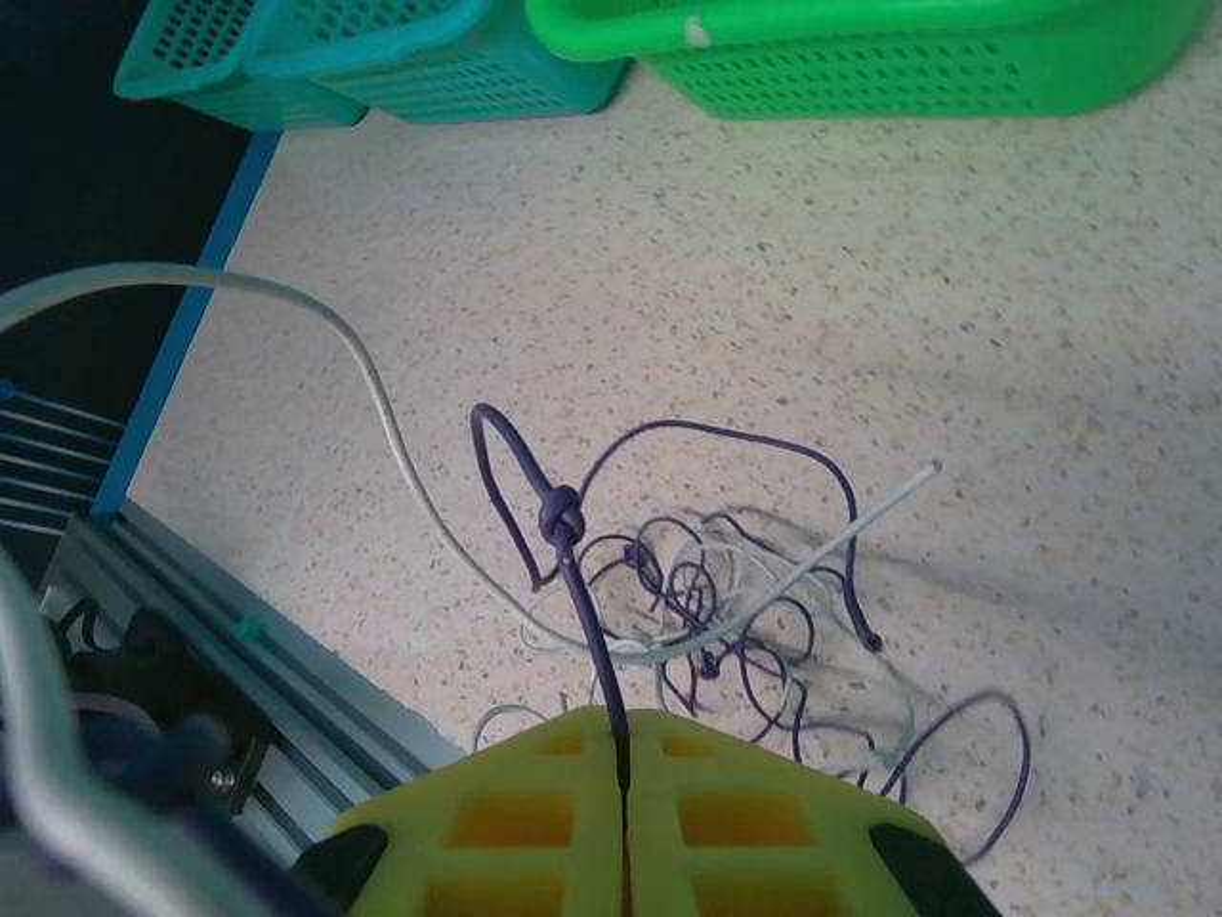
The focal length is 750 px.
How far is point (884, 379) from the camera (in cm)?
27.3
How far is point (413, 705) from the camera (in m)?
0.36
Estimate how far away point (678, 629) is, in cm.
29.1
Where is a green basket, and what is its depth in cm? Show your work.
Location: (778, 58)
Edge pixels: (569, 59), (1175, 59)
Span in the image = 1175 - 569 = 606 px
Actual span ≈ 20.4 cm
Depth = focal length × actual span / span in the image = 750 × 20.4 / 606 = 25.2 cm
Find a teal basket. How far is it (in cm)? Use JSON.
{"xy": [188, 46], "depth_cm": 64.8}
